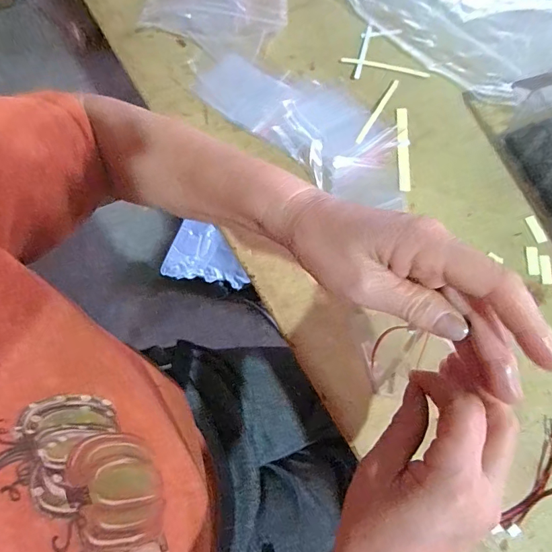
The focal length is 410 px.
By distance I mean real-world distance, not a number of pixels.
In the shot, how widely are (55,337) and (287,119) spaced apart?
308mm

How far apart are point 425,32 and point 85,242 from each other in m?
1.063

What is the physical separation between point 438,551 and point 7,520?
20.9 centimetres

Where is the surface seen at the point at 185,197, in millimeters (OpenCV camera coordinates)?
(-67, -58, 302)

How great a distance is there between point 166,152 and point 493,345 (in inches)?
9.48

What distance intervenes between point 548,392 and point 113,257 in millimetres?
1136

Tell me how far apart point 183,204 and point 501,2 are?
47.1 centimetres

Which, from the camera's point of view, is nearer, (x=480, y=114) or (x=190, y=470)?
(x=190, y=470)

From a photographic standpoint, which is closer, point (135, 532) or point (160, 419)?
point (135, 532)

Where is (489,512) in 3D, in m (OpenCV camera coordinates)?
(0.100, 0.111, 0.186)

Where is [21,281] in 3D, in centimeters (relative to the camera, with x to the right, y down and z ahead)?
(-15.6, 0.4, 24.9)

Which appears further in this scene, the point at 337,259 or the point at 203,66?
the point at 203,66

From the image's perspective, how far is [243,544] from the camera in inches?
17.19

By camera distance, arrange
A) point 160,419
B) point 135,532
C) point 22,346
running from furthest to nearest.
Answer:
point 160,419 → point 135,532 → point 22,346

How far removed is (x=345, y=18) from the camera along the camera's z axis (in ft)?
1.637

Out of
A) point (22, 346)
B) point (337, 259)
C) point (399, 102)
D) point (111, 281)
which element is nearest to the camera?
point (337, 259)

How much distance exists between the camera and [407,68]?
46.8 centimetres

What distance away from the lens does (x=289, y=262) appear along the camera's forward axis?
385 millimetres

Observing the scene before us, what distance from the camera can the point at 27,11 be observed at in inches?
61.37

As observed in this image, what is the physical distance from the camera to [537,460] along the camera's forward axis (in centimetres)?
31.7

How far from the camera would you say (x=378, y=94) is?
0.451 meters

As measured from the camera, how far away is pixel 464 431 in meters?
0.196

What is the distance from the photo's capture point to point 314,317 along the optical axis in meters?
0.367
